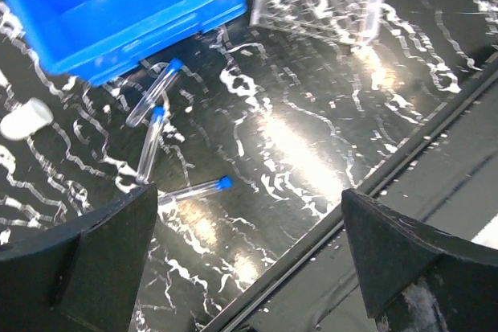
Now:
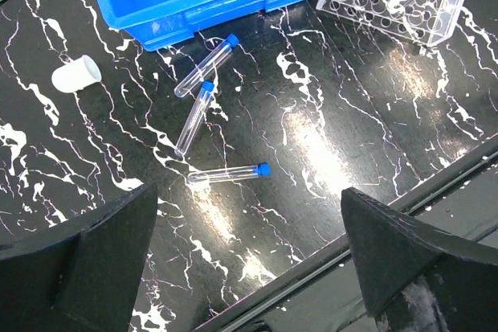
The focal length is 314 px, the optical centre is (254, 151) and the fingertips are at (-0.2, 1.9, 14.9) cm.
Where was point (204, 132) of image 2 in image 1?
[163, 155]
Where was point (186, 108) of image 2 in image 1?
[142, 135]
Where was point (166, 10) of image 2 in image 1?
[104, 47]
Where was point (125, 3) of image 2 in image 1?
[64, 45]
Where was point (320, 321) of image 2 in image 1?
[301, 315]
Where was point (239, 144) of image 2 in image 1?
[198, 161]
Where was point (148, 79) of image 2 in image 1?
[100, 113]
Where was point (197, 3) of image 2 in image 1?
[134, 37]
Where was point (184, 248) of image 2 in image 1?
[161, 270]
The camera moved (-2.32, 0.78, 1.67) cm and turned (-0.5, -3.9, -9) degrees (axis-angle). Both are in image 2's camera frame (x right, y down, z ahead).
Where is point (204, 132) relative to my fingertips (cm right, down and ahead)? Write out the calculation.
Same point in image 1: (163, 155)
Lens distortion: small
Corrected for the turn = (163, 155) rotated by (0.5, 3.9, 9) degrees = (186, 140)
Shift in x = 186 - 204 = -18 px
Pixels from centre = 186 - 254 = -68 px
Depth = (focal length × move right - pixels from centre × move ahead) / shift = (314 × (-2.32) - (-68) × 1.67) / (-18) = (-728.48 - (-113.56)) / (-18) = -614.92 / (-18) = 34.2 cm
Right of the camera = (x - centre x) × depth / focal length = (204 - 254) × 34.2 / 314 = -5.4 cm
Down from the camera = (y - centre y) × depth / focal length = (132 - 151) × 34.2 / 314 = -2.1 cm
From the fingertips = (right, down, depth) - fingertips = (-5.4, -2.1, 34.2) - (-0.2, 1.9, 14.9) = (-5.2, -4.0, 19.3) cm
Would the fingertips close on that exact spot? no
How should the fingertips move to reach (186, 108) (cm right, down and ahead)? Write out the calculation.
Same point in image 1: (142, 135)
Lens distortion: small
Corrected for the turn = (142, 135) rotated by (0.5, 3.9, 9) degrees = (169, 117)
Shift in x = 169 - 186 = -17 px
Pixels from centre = 169 - 254 = -85 px
Depth = (focal length × move right - pixels from centre × move ahead) / shift = (314 × (-2.32) - (-85) × 1.67) / (-17) = (-728.48 - (-141.95)) / (-17) = -586.53 / (-17) = 34.5 cm
Right of the camera = (x - centre x) × depth / focal length = (186 - 254) × 34.5 / 314 = -7.5 cm
Down from the camera = (y - centre y) × depth / focal length = (108 - 151) × 34.5 / 314 = -4.7 cm
From the fingertips = (right, down, depth) - fingertips = (-7.5, -4.7, 34.5) - (-0.2, 1.9, 14.9) = (-7.3, -6.6, 19.6) cm
Would the fingertips close on that exact spot? no
